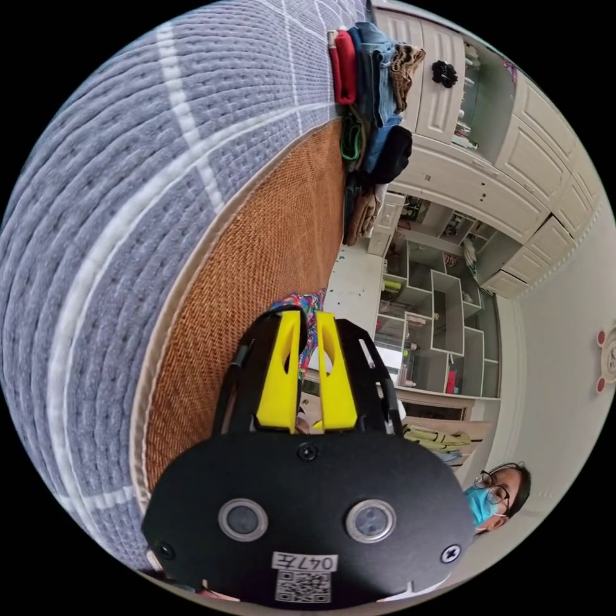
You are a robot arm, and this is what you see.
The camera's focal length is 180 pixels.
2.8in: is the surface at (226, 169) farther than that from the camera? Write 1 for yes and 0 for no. 1
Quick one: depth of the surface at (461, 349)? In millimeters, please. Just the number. 2292
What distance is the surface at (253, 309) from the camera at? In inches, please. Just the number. 11.9
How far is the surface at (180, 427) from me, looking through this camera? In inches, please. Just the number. 6.0
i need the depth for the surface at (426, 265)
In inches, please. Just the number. 127.6
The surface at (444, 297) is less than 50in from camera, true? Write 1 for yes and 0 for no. 0
